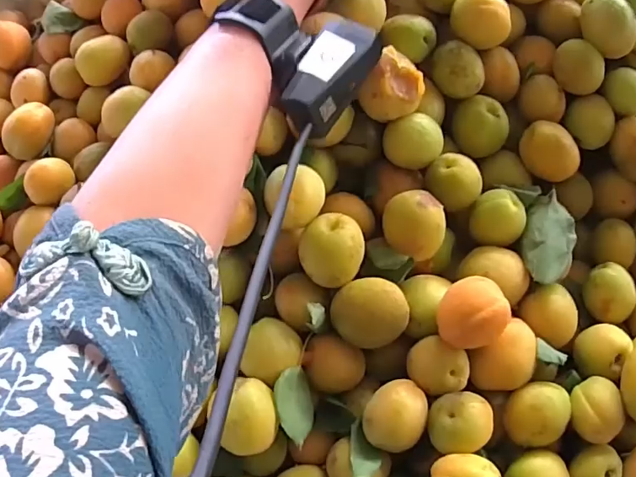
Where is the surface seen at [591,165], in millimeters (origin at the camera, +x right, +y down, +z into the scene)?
(238, -65, 400)

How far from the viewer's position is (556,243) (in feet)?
1.076

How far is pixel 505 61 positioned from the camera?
37.1cm

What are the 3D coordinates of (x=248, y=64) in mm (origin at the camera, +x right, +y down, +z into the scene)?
(-33, -90, 257)

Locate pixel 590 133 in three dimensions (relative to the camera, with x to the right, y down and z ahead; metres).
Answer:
(0.218, -0.085, 0.365)

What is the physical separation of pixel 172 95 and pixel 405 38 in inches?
7.81

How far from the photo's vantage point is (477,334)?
0.294 meters

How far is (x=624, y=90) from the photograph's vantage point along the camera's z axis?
347mm

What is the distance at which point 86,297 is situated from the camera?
0.525 ft

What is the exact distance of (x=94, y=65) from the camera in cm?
39.0

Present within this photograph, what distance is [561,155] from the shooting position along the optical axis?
1.140 ft

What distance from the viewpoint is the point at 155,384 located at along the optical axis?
0.548ft

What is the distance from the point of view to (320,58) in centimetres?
27.1
